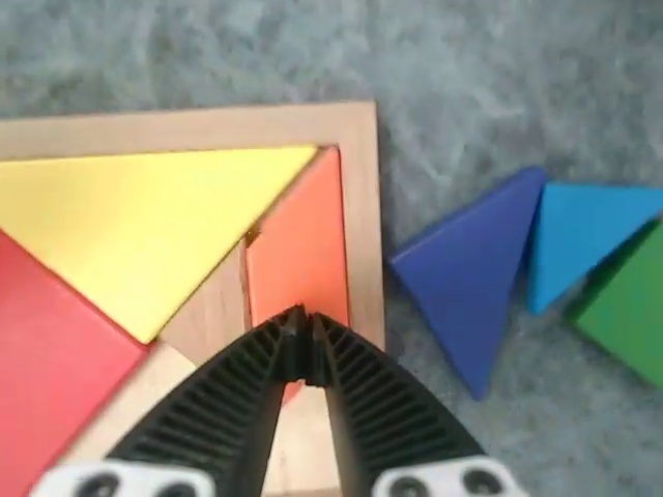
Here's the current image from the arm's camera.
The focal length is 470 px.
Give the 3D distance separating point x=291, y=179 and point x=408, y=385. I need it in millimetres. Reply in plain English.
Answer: distance from point x=291, y=179 to point x=408, y=385 is roughly 57 millimetres
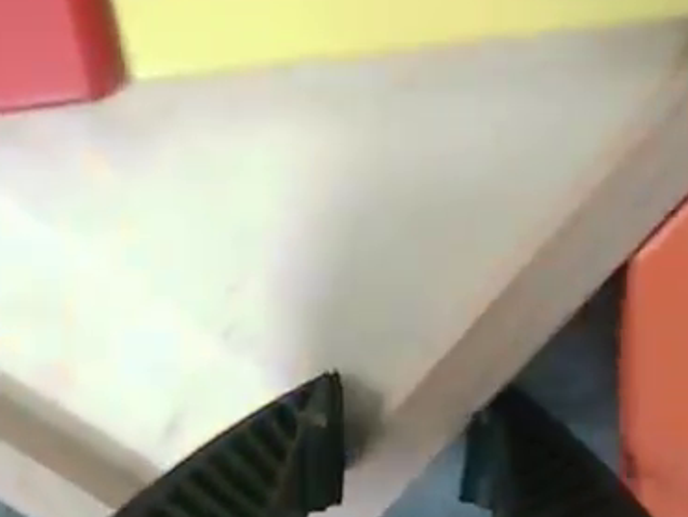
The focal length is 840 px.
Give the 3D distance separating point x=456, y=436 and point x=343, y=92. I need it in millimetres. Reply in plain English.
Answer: distance from point x=456, y=436 to point x=343, y=92 is roughly 53 millimetres
